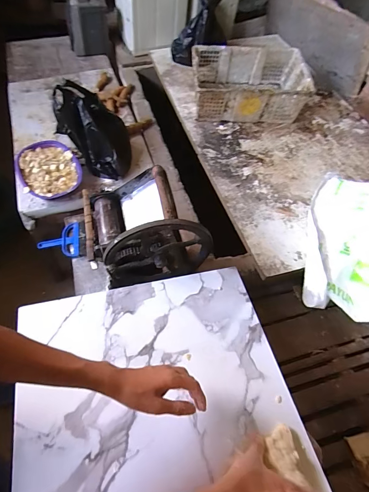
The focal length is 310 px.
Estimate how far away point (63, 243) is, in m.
1.008
